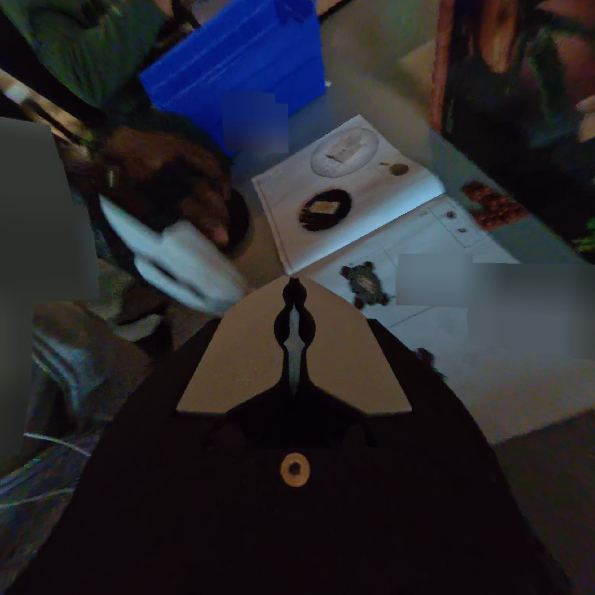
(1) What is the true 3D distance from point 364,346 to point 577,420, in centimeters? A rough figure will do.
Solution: 17
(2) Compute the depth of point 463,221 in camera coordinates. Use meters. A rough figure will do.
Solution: 0.22
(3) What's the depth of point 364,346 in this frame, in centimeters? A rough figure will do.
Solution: 8
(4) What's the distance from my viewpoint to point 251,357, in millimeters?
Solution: 78
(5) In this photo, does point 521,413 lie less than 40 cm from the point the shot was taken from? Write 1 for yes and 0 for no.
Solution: 1
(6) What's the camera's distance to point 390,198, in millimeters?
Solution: 256
